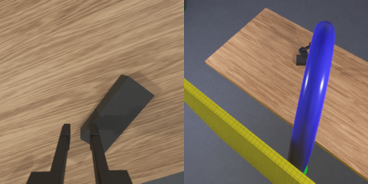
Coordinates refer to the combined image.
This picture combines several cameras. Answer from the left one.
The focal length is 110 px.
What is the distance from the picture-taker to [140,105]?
15.8cm

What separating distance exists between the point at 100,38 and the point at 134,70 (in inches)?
2.79

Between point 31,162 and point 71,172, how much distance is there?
0.263 feet

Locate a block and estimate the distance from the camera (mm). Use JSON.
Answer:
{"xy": [117, 110], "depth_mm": 156}

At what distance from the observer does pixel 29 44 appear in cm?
14.9

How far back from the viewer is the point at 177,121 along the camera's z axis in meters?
0.205

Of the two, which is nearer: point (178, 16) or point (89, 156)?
point (178, 16)

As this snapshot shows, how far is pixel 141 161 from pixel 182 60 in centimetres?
19.5

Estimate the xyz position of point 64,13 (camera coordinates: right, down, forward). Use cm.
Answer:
(-3.7, -10.8, 14.5)

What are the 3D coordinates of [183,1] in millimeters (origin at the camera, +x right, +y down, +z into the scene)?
(124, -124, 157)

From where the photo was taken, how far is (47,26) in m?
0.146

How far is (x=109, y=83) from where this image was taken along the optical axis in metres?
0.176

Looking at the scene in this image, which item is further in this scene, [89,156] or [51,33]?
[89,156]

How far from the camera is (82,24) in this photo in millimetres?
150

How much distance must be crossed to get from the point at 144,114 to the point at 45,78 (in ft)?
0.582

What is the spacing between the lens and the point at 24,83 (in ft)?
0.530

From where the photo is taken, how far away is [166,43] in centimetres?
16.9
